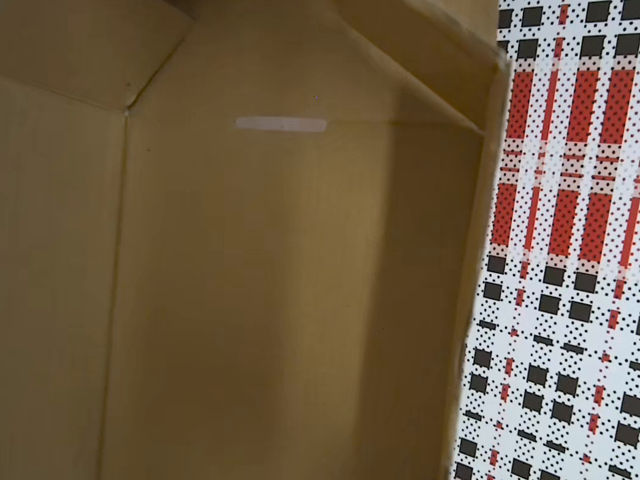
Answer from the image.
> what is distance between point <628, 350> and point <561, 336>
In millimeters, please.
68 mm.
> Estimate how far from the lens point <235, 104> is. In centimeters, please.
15.8 cm.
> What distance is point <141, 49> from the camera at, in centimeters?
17.4 cm.
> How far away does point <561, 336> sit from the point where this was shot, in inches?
15.8 in.
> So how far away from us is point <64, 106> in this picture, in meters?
0.179 m.
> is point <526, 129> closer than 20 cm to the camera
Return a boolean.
False
